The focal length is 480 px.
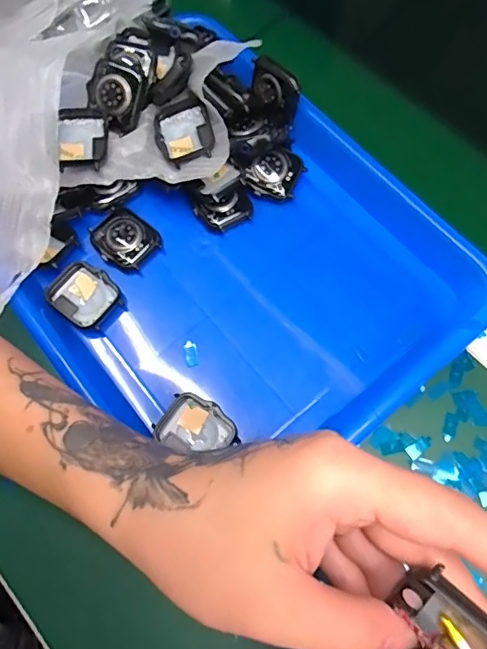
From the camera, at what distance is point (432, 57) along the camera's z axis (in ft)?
2.660

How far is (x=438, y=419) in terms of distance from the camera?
0.303m

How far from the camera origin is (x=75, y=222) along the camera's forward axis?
0.345 metres

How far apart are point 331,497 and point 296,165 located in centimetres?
25.5

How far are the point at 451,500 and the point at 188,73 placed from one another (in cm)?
30.2

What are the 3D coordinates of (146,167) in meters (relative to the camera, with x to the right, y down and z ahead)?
(-0.066, -0.107, 0.328)

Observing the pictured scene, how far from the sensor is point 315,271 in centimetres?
34.1

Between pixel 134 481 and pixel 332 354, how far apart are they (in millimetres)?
174

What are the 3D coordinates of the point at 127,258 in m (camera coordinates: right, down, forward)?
(-0.080, -0.045, 0.331)

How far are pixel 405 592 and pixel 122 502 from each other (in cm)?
10.9

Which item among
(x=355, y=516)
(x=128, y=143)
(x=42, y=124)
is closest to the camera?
(x=355, y=516)

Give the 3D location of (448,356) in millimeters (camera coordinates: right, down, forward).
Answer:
(122, 19, 288)

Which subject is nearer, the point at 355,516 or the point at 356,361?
the point at 355,516

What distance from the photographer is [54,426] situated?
0.649 ft

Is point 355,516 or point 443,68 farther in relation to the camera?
point 443,68

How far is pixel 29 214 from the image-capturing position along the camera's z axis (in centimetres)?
30.6

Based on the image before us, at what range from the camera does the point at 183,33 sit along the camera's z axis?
341 millimetres

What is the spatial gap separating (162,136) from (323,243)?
0.446 feet

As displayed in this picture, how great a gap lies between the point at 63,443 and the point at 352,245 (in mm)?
236

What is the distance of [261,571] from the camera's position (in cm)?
15.7

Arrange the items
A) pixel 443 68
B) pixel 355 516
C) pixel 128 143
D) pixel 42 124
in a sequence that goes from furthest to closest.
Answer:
pixel 443 68 → pixel 128 143 → pixel 42 124 → pixel 355 516

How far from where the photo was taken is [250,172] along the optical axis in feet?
1.125
